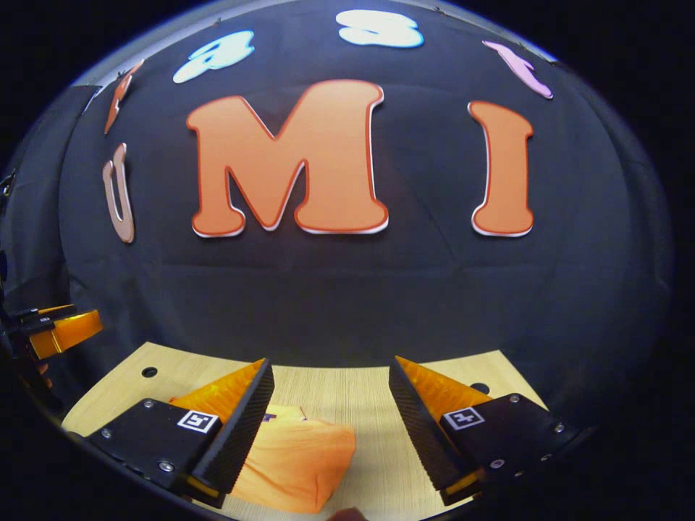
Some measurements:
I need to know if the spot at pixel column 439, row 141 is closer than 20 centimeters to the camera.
No
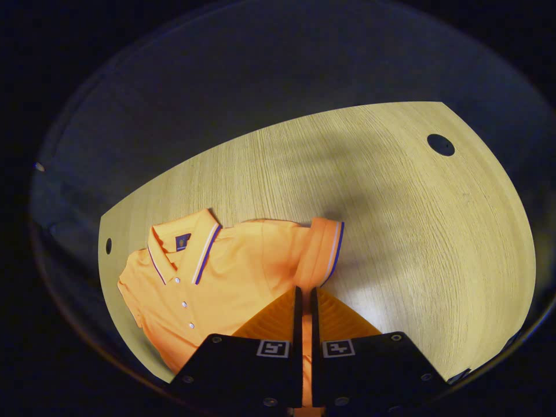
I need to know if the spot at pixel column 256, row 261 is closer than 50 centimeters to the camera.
Yes
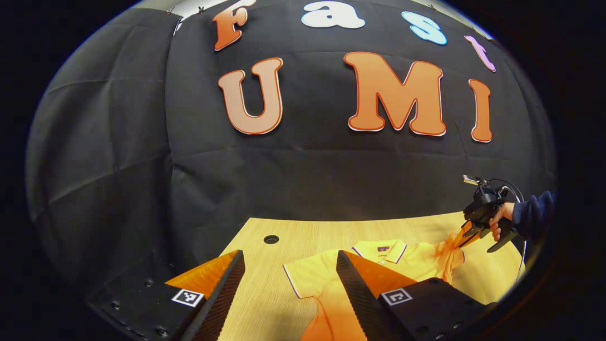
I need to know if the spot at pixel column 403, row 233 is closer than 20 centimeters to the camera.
No
